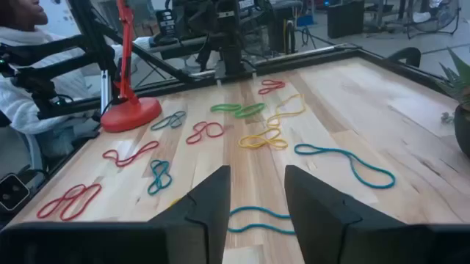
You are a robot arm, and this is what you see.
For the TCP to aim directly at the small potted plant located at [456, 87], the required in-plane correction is 251 millimetres right and 8 millimetres up.
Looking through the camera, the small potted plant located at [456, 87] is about 282 millimetres away.
